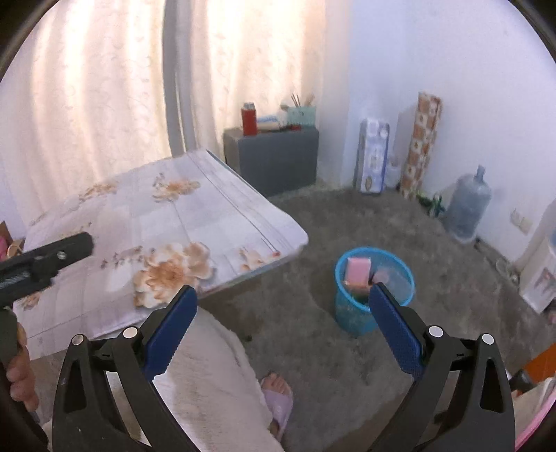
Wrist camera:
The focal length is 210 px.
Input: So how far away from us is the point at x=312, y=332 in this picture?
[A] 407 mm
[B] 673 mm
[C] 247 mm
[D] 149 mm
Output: B
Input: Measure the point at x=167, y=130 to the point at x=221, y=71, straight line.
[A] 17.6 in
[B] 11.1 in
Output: A
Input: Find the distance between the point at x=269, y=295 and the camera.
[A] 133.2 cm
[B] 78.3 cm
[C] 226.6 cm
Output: B
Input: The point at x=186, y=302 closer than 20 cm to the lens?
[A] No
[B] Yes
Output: B
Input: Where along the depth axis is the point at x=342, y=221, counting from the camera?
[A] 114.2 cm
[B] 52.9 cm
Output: A
